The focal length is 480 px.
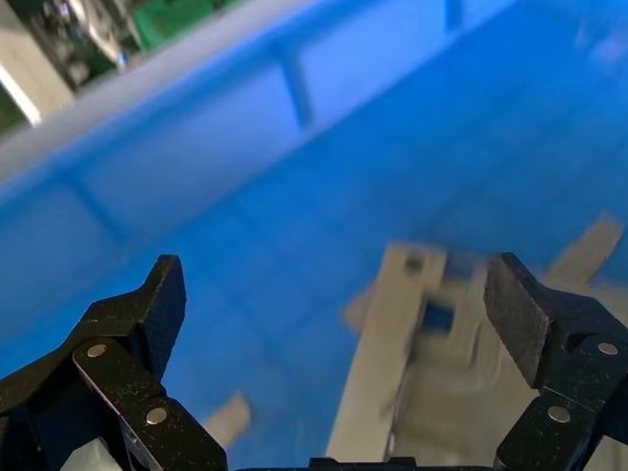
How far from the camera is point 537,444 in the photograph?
7.9 centimetres

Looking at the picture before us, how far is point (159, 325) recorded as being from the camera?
13.0 cm

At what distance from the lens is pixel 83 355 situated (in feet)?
0.338

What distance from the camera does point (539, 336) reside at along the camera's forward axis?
0.124 m

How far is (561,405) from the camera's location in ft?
0.288

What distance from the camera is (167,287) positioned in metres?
0.139
